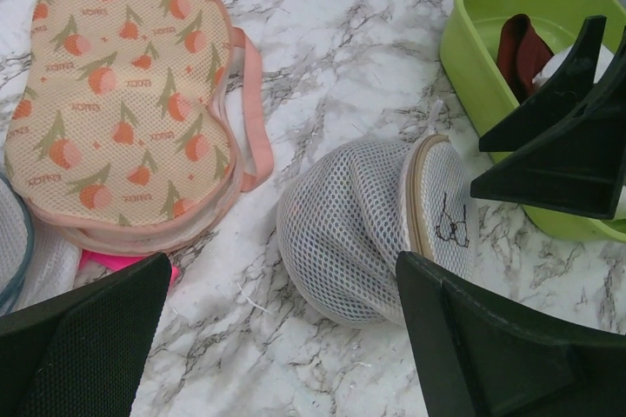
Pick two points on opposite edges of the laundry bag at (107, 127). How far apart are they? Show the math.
Physical span ~ 21.4 cm
Edge pixels: (9, 127), (263, 127)
Span in pixels = 263 - 9 = 254 px
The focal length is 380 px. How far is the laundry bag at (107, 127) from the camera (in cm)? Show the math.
Distance from the camera = focal length * physical span / span in pixels = 380 * 21.4 / 254 = 32.0 cm
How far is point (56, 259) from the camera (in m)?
0.278
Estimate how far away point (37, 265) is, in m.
0.274
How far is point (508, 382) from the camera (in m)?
0.073
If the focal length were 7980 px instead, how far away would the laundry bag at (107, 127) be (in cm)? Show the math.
Distance from the camera = focal length * physical span / span in pixels = 7980 * 21.4 / 254 = 672.3 cm
